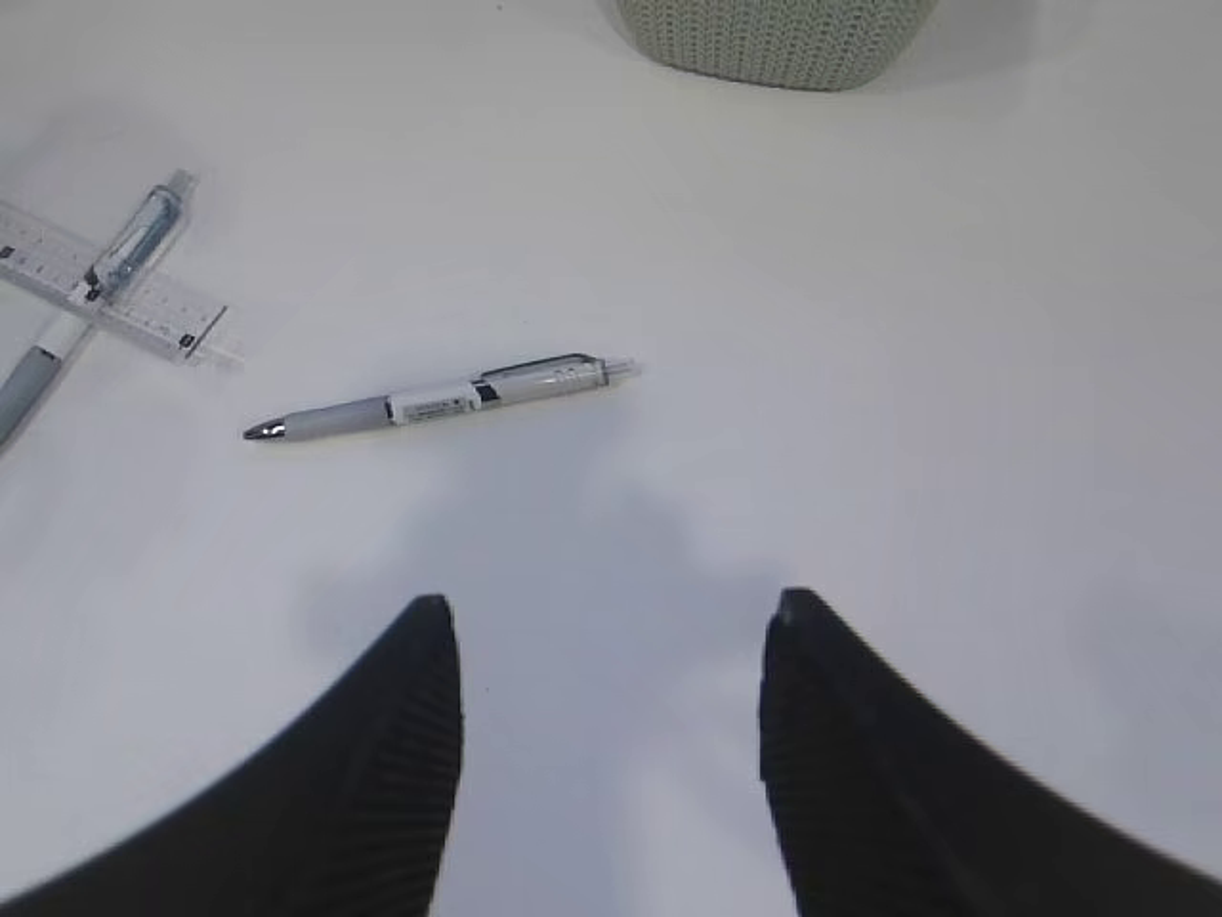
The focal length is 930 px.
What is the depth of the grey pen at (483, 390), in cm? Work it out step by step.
Real size: about 15.0 cm
Edges: (245, 438), (633, 361)
Apparent size = sqrt((633 - 245)^2 + (438 - 361)^2) = 396 px
Distance from the camera = focal length * real size / apparent size = 930 * 15.0 / 396 = 35.2 cm
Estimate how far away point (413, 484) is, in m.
0.353
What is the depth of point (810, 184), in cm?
40.2
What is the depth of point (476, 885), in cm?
30.3
